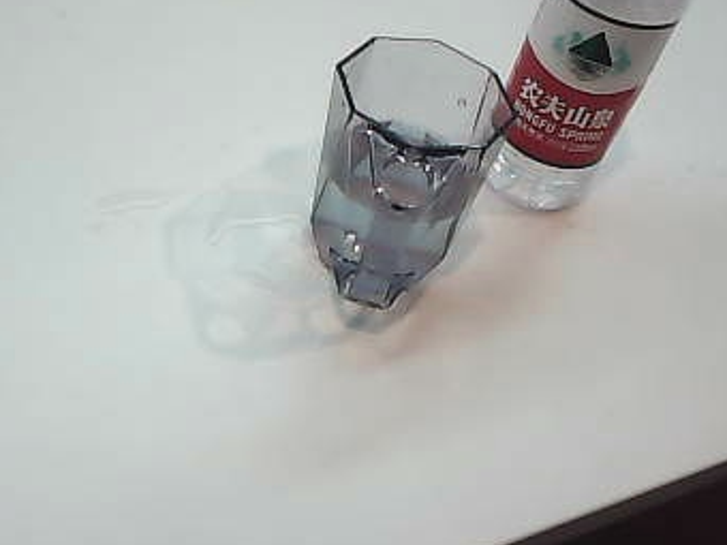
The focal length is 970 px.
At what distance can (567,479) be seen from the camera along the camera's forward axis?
435 mm

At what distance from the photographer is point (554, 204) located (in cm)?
54.4

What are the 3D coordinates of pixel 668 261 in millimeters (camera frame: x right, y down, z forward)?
(166, -6, 544)

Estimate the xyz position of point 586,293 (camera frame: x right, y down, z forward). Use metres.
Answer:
(0.116, 0.011, 0.515)

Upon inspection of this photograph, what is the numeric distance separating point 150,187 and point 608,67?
0.772 ft

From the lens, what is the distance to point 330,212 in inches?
17.87

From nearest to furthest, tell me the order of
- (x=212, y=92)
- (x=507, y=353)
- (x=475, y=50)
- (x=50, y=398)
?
(x=50, y=398), (x=507, y=353), (x=212, y=92), (x=475, y=50)

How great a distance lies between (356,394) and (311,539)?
73 mm

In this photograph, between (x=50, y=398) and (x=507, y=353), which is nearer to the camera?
(x=50, y=398)

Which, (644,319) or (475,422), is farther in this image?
(644,319)

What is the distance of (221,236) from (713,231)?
28.5cm

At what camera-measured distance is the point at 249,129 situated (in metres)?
0.540

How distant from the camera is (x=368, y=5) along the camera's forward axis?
649mm

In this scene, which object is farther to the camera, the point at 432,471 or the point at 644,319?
the point at 644,319

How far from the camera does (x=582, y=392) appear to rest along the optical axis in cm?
47.0

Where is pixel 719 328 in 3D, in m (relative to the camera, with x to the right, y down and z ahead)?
(0.184, 0.028, 0.520)

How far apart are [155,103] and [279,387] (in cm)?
19.7

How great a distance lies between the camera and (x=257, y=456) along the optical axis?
0.406 m

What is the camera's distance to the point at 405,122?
45.5 centimetres

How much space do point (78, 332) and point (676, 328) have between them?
0.983ft

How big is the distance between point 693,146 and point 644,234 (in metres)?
0.102

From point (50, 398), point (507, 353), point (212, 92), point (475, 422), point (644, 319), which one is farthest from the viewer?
point (212, 92)

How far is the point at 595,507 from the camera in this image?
430 mm
